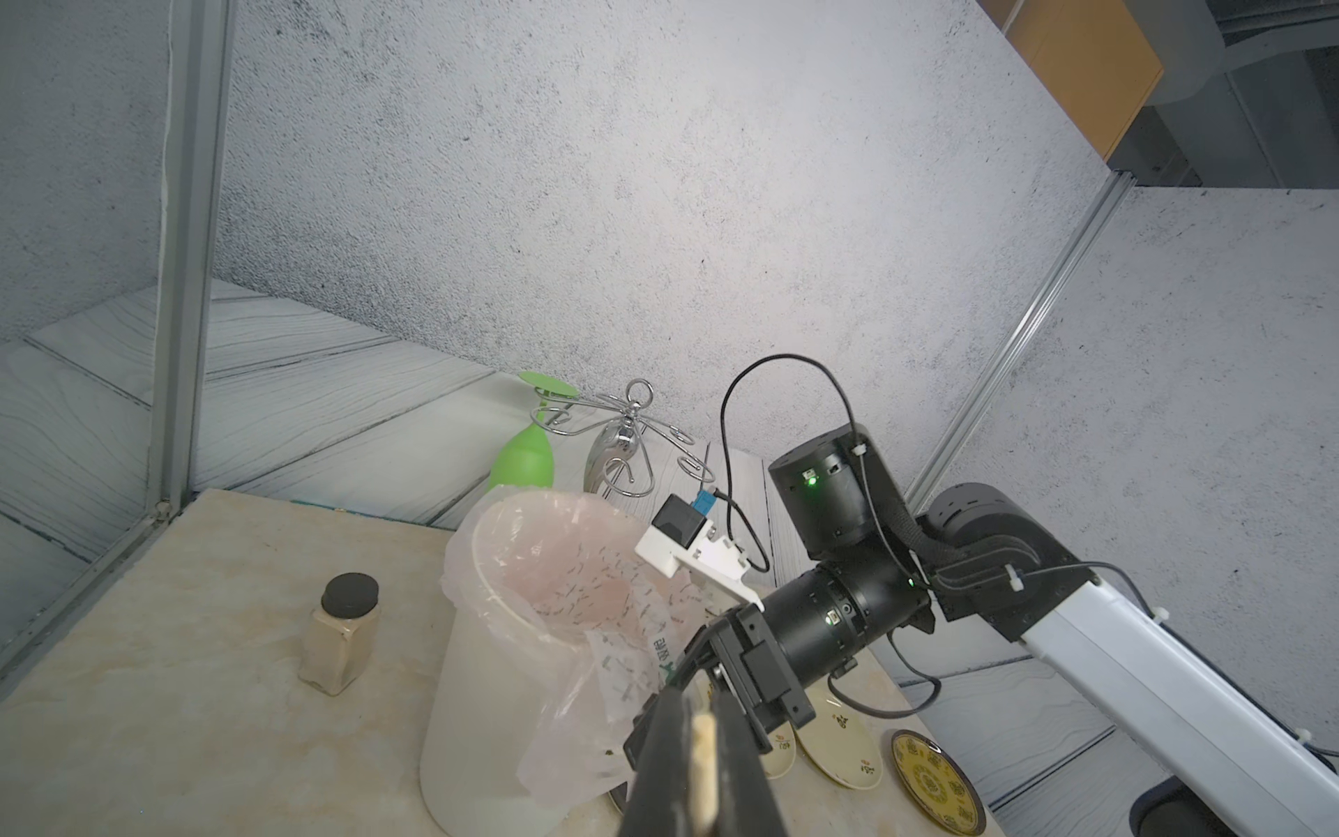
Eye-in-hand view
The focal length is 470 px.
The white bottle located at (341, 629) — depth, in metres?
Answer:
around 0.419 metres
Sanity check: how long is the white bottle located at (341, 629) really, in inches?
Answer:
around 4.4 inches
